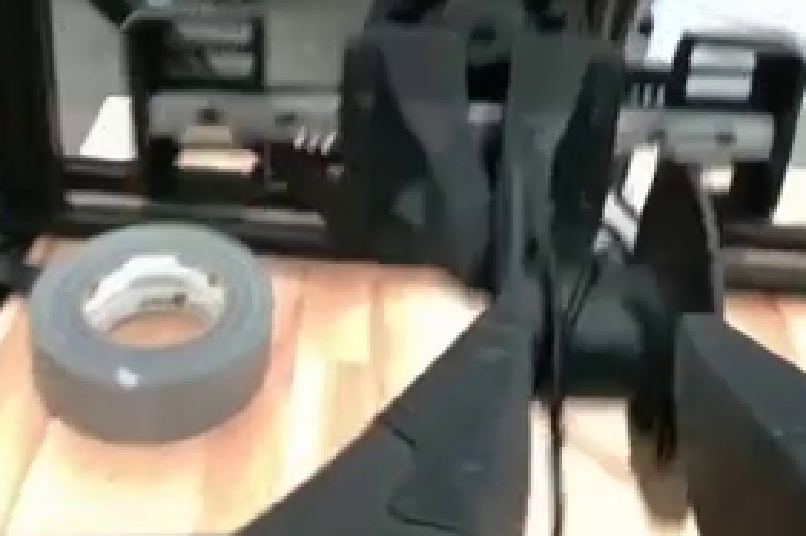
Measured across, the wide grey tape roll comes to 0.127 m.
Seen from the camera, the wide grey tape roll lies at a depth of 0.494 m.
